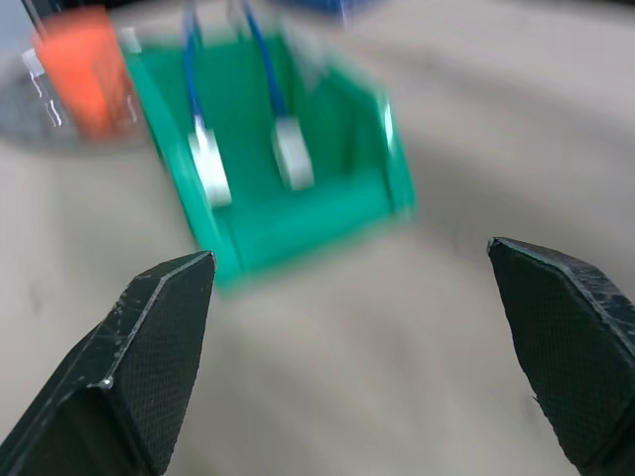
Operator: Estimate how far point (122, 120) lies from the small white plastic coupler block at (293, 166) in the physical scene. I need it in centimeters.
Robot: Approx. 17.9 cm.
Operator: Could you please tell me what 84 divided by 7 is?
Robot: It is 12
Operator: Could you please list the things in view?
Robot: Green bin, white pieces on blue cables, orange object, black gripper fingers
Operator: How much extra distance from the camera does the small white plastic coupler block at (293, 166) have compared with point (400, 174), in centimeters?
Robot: Approx. 3.7 cm.
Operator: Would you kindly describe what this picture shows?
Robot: A blurry view past two black gripper fingers shows a pale surface with a green bin holding two white pieces on blue cables, and an orange object nearby.
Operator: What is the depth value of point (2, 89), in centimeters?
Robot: Approx. 39.5 cm.
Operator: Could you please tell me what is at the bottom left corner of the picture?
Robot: It is one of the gripper's black fingers.
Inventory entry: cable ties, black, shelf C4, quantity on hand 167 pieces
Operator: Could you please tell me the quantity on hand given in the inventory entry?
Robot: The quantity on hand is 167 pieces.
